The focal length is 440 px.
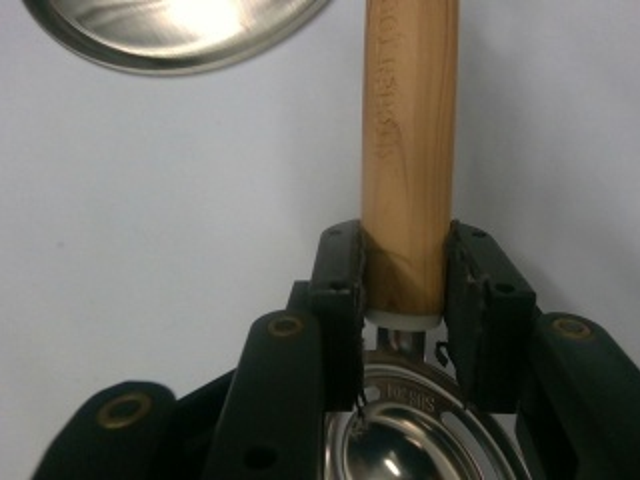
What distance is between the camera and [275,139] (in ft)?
0.499

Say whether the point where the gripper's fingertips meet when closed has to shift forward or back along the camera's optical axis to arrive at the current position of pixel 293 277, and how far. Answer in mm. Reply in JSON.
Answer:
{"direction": "forward", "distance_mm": 32}

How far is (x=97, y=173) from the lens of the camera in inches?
6.39

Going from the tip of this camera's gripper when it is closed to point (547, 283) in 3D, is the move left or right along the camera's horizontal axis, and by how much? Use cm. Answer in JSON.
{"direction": "right", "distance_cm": 5.1}

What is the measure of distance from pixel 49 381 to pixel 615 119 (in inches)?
8.12

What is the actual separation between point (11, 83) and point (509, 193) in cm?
18.8

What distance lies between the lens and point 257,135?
154 mm

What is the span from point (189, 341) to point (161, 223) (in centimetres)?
4.1

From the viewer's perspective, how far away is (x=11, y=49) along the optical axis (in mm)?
178

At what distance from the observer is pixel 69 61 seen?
0.172 meters

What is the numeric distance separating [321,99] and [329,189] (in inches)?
1.28

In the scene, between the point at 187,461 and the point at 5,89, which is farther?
the point at 5,89

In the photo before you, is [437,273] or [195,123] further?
[195,123]

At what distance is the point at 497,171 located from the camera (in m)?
0.137

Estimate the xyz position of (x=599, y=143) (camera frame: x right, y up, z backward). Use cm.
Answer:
(9.0, 3.1, -13.2)

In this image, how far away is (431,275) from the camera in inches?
3.63

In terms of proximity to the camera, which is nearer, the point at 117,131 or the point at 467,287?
the point at 467,287

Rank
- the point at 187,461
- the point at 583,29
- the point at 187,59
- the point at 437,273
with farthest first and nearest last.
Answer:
the point at 187,59 → the point at 583,29 → the point at 437,273 → the point at 187,461

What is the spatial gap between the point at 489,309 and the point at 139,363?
0.120m

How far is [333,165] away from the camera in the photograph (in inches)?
5.78

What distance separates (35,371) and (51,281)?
3.0 centimetres

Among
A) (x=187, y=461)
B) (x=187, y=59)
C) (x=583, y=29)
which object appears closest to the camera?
(x=187, y=461)

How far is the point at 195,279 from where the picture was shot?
0.149 metres

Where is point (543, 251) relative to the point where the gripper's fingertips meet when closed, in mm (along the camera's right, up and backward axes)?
(51, 3, -19)

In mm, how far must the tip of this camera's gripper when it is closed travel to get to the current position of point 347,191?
42

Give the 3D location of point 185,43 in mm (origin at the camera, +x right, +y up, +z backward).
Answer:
(-48, 71, -162)

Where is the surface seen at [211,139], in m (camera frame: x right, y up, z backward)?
(-0.038, 0.036, -0.156)
